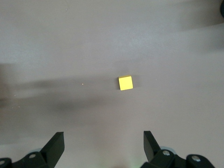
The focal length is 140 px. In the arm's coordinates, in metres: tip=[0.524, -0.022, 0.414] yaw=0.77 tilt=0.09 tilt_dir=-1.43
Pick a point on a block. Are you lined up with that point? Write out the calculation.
Block: at (125, 83)
Spot straight below the gripper: (114, 80)
Gap right in the image ~ 0.045 m
Gap up in the image ~ -0.006 m
Image right, in the arm's axes = (cos(yaw), sin(yaw)) = (cos(0.77), sin(0.77)) = (0.718, 0.696)
Image up, in the arm's axes = (-sin(yaw), cos(yaw)) = (-0.696, 0.718)
Move = gap right * image right + gap up * image up = 0.045 * (0.718, 0.696) + (-0.006) * (-0.696, 0.718) = (0.036, 0.027) m
New position = tip + move = (0.524, -0.022) + (0.036, 0.027) = (0.560, 0.005) m
Distance to move = sqrt(0.036**2 + 0.027**2) = 0.045 m
Lined up (within 0.02 m)? 0.045 >= 0.02, so no
